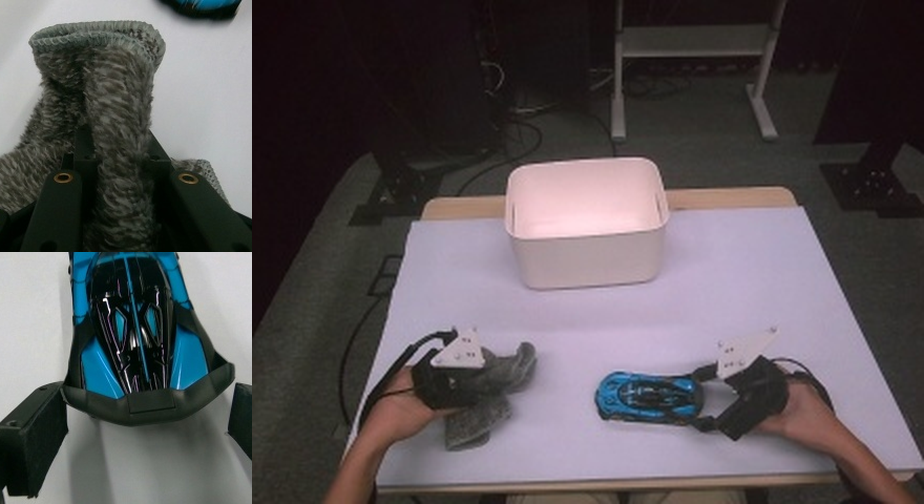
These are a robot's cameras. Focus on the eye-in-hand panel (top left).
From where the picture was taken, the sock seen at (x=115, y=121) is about 7.6 cm away.
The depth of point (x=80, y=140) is 9.0 cm.
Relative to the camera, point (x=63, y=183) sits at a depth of 6.8 cm.
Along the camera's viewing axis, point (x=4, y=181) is 9.8 cm out.
